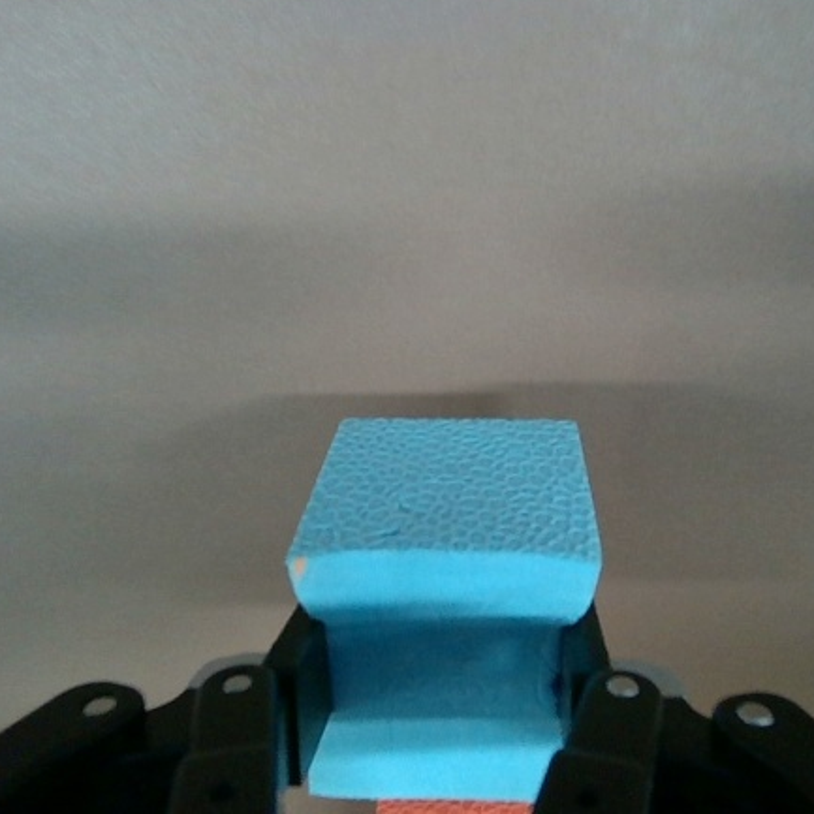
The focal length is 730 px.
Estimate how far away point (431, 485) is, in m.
0.152
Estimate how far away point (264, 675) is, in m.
0.118
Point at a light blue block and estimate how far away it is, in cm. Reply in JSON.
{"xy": [444, 555], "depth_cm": 13.4}
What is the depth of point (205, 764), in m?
0.090
